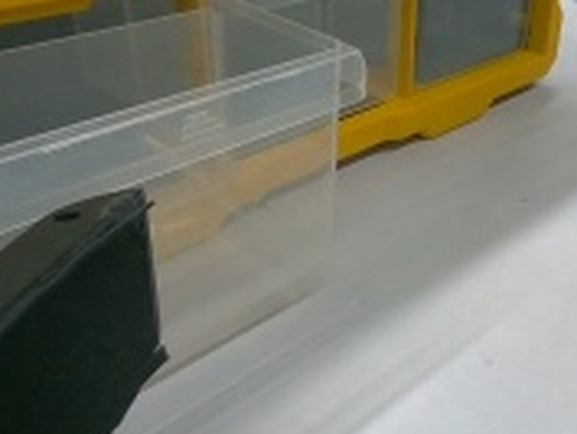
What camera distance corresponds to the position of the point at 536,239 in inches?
11.80

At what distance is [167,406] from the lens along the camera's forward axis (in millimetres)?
232

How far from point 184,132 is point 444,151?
225 mm

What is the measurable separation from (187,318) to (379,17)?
185 millimetres

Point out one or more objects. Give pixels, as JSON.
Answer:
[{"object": "pulled-out clear plastic drawer", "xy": [125, 132]}]

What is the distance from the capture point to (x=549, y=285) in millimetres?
273

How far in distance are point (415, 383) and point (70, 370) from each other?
172mm

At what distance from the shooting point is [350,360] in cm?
24.4

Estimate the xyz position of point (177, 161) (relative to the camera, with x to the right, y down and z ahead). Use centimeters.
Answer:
(-2.6, -1.4, 17.9)

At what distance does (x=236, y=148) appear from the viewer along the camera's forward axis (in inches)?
7.60

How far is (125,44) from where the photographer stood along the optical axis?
0.785 ft

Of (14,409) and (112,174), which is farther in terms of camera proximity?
(112,174)

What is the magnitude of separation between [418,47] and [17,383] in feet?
1.069

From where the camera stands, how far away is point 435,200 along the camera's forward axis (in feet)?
1.084

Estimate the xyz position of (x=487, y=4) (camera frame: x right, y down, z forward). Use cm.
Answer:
(11.5, -12.3, 39.1)

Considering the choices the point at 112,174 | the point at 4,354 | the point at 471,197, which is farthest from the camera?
the point at 471,197

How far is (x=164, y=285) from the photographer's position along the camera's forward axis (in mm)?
219

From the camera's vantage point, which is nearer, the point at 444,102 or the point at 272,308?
the point at 272,308
